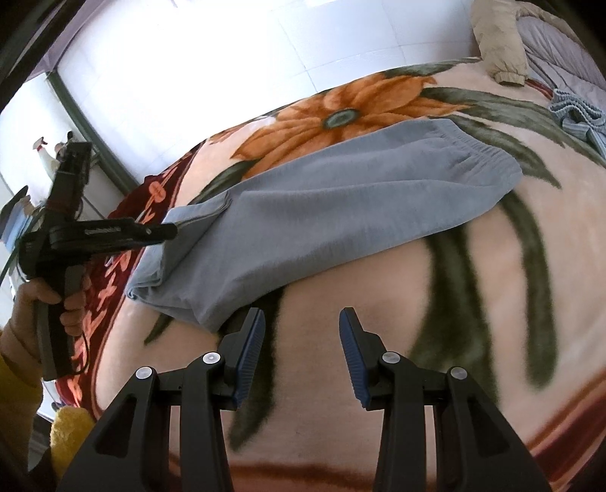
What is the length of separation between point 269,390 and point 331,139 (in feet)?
1.243

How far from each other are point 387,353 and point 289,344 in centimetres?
8.4

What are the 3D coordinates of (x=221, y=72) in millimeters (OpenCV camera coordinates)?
(-263, -584, 546)

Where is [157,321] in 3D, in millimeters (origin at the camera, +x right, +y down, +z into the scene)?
(-167, 78, 221)

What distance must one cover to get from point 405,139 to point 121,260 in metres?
0.611

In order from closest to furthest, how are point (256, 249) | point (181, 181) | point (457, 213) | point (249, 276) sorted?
1. point (457, 213)
2. point (249, 276)
3. point (256, 249)
4. point (181, 181)

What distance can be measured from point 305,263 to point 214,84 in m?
0.758

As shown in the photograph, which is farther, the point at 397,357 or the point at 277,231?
the point at 277,231

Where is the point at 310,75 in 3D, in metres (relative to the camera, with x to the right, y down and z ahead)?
(0.023, -0.561, 0.578)

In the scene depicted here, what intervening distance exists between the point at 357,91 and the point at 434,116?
239 millimetres

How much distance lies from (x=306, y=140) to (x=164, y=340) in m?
0.395

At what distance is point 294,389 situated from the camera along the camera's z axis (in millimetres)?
129

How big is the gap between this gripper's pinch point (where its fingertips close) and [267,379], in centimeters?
5.5

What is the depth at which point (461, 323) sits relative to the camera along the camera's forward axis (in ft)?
0.349

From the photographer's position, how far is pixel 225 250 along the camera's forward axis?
23.4 cm

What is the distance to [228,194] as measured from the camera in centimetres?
31.5

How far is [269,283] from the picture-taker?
17.9 centimetres

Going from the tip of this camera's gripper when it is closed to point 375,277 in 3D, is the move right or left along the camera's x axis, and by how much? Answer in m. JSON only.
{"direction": "right", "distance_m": 0.046}

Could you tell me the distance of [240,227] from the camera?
25.0 centimetres

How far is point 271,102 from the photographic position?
0.651 m

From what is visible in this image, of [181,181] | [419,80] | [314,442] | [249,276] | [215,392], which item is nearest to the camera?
[215,392]

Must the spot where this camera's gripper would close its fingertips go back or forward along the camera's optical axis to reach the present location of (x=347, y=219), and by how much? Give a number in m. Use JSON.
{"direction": "forward", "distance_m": 0.044}

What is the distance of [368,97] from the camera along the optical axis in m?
0.401

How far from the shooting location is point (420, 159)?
0.583ft

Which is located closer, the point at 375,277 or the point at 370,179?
the point at 375,277

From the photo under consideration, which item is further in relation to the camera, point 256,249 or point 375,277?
point 256,249

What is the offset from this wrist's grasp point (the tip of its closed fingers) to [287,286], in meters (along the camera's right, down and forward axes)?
(-0.013, -0.011, 0.046)
